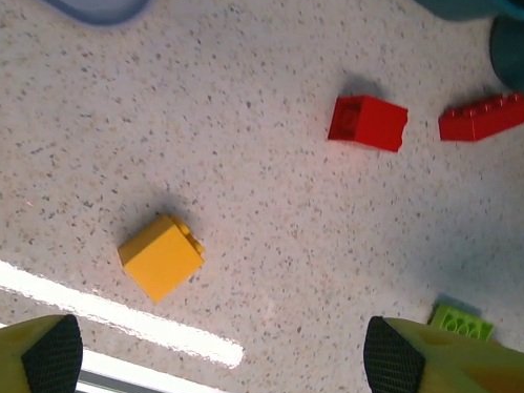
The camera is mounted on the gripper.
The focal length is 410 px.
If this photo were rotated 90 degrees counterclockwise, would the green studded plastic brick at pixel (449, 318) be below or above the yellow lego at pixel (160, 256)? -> above
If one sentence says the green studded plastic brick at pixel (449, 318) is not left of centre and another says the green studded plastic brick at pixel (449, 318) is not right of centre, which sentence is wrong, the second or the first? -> the second
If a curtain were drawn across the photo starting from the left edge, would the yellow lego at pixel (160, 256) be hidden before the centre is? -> yes
